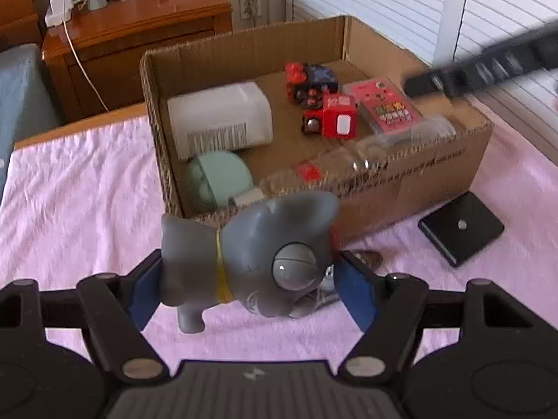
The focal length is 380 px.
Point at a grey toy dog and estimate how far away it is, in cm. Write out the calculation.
Location: (273, 253)
Opposite edges: (161, 276), (335, 248)
Span in the image = √((335 - 161)² + (276 - 248)²) = 176 px
Physical span ≈ 6.1 cm
Distance from the camera = focal length × physical span / span in the image = 380 × 6.1 / 176 = 13.2 cm
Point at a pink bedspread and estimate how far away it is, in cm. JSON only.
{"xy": [73, 216], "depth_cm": 30.8}
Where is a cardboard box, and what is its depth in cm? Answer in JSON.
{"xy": [420, 175], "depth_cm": 25.1}
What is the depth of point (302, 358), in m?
0.217
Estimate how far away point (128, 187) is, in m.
0.331
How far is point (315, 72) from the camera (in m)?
0.380
